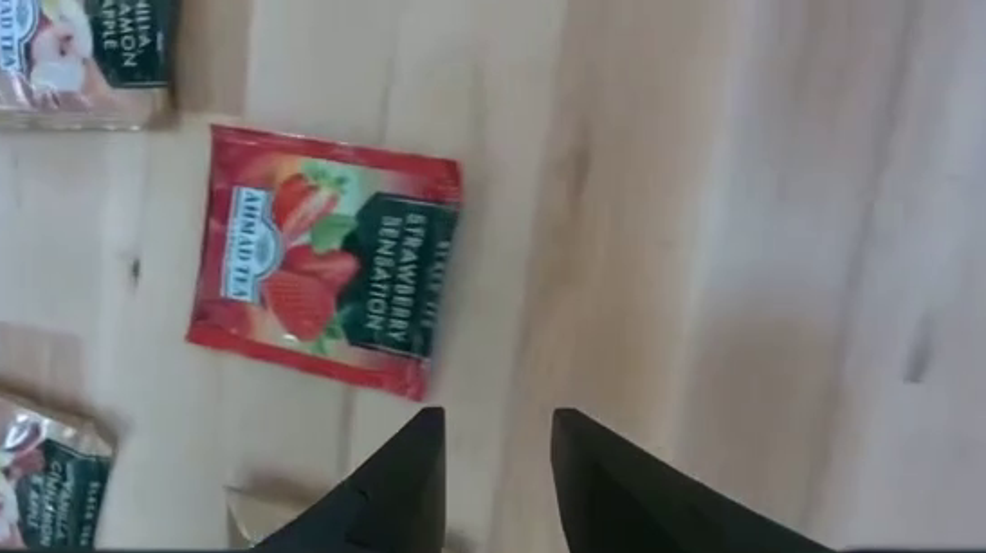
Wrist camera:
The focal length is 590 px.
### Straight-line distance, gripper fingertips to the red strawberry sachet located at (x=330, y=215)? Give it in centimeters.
8.4 centimetres

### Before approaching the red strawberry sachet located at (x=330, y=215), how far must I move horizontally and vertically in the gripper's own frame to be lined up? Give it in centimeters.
left 4.2 centimetres, then up 2.8 centimetres

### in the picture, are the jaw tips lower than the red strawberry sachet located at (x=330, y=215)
yes

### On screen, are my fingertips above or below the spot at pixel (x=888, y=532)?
above

